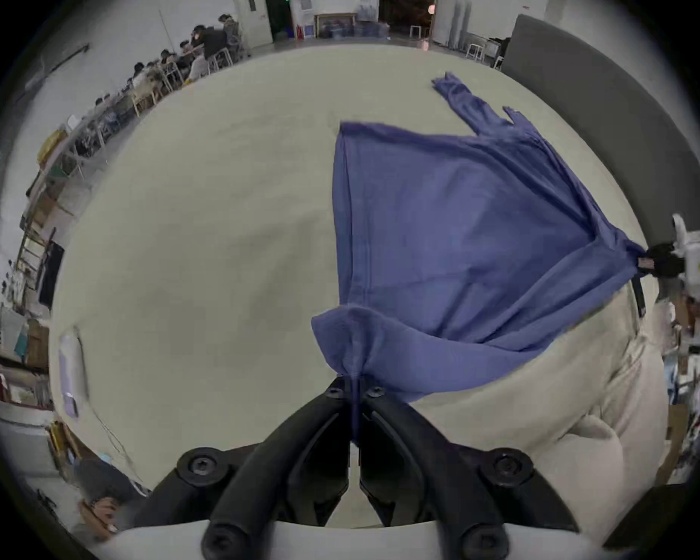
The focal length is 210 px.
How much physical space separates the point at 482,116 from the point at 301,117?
1.102 feet

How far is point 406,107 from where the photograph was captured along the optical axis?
0.30 metres

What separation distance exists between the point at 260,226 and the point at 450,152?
0.26 m

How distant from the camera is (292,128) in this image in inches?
10.89

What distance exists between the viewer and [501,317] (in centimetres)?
19.0

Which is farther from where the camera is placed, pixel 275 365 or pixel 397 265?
pixel 397 265

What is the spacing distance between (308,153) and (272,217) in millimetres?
111

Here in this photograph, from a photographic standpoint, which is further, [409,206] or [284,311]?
[409,206]

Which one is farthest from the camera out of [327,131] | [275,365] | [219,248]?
[327,131]

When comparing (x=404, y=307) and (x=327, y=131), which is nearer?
(x=404, y=307)

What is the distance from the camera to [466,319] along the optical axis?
0.20 m

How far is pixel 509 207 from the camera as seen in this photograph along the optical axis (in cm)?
21.7

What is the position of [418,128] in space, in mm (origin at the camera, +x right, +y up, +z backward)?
(109, 241, -275)

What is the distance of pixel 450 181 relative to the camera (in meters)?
0.22

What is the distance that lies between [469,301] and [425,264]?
61 millimetres

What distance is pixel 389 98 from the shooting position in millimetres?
319

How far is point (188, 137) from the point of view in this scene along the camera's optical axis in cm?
30.5

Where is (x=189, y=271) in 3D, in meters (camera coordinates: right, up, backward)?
(-0.174, 0.010, -0.191)

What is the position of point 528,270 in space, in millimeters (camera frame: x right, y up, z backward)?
(217, 13, -201)

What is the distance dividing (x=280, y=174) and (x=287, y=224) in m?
0.08

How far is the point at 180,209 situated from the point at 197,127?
11.09 inches

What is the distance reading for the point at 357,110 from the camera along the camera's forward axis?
0.965ft

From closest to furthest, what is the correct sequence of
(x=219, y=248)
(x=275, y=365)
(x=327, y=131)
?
(x=275, y=365) < (x=219, y=248) < (x=327, y=131)
